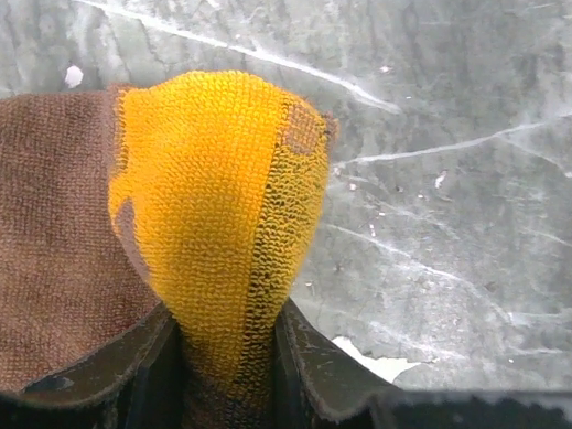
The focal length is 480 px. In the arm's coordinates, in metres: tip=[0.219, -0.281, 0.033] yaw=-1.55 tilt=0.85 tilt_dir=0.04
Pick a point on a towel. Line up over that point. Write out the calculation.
Towel: at (121, 197)
Spot straight below the gripper: (232, 300)
Offset right in the picture ~ -0.026 m
Offset up in the picture ~ 0.030 m
Picture right, in the arm's axes = (cos(yaw), sin(yaw)) = (cos(-1.55), sin(-1.55)) = (0.021, -1.000)
Picture up, in the arm's axes = (-sin(yaw), cos(yaw)) = (1.000, 0.021)
Move = offset right * picture right + offset up * picture up = -0.026 * (0.021, -1.000) + 0.030 * (1.000, 0.021) = (0.029, 0.027) m
New position = tip + move = (0.219, -0.281) + (0.029, 0.027) = (0.248, -0.254) m
Length of the move = sqrt(0.029**2 + 0.027**2) = 0.040 m
Lined up before moving (within 0.02 m)? 0.040 >= 0.02, so no
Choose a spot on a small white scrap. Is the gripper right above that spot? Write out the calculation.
Small white scrap: at (73, 73)
Spot straight below the gripper: (232, 300)
Offset right in the picture ~ -0.061 m
Offset up in the picture ~ 0.078 m
Picture right, in the arm's axes = (cos(yaw), sin(yaw)) = (cos(-1.55), sin(-1.55)) = (0.021, -1.000)
Picture up, in the arm's axes = (-sin(yaw), cos(yaw)) = (1.000, 0.021)
Move = offset right * picture right + offset up * picture up = -0.061 * (0.021, -1.000) + 0.078 * (1.000, 0.021) = (0.077, 0.063) m
New position = tip + move = (0.219, -0.281) + (0.077, 0.063) = (0.296, -0.218) m
Length of the move = sqrt(0.077**2 + 0.063**2) = 0.099 m
Lined up (within 0.02 m)? 0.099 >= 0.02, so no
